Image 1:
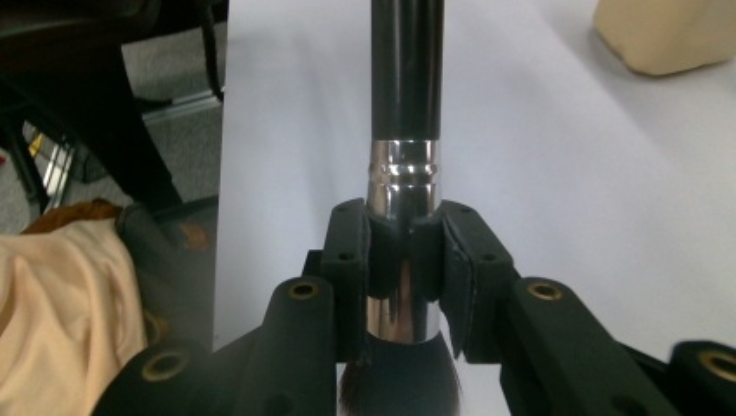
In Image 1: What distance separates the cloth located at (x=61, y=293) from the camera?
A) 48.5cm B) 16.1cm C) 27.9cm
C) 27.9cm
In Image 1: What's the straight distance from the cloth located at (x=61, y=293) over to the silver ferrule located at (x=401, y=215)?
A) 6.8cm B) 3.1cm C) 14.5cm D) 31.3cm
D) 31.3cm
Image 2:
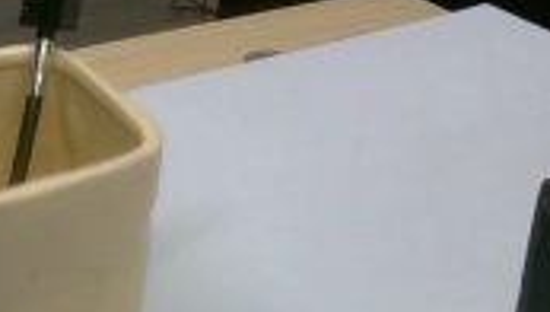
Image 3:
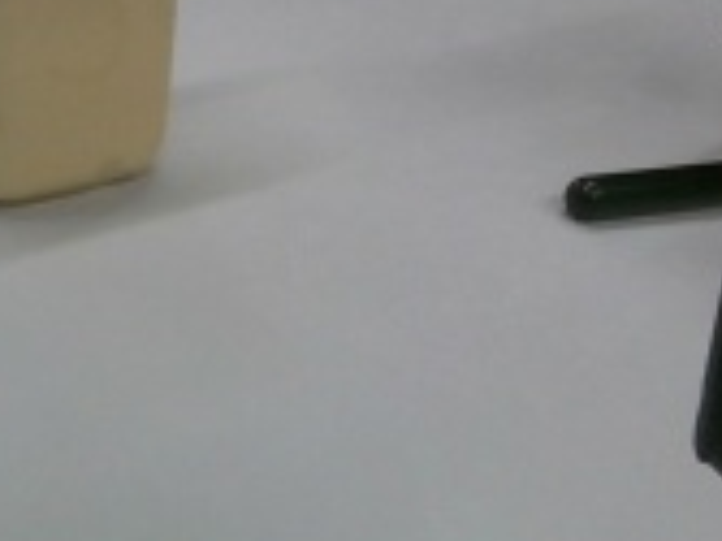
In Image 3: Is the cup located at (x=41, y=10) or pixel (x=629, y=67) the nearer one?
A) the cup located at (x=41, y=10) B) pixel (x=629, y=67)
A) the cup located at (x=41, y=10)
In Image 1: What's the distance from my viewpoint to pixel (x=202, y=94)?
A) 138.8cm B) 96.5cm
A) 138.8cm
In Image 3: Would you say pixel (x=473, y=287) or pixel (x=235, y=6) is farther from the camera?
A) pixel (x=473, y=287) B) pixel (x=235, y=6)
B) pixel (x=235, y=6)
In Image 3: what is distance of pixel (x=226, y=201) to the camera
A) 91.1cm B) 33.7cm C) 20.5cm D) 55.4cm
B) 33.7cm
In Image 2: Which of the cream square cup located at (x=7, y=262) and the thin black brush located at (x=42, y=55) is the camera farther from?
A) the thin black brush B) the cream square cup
A) the thin black brush
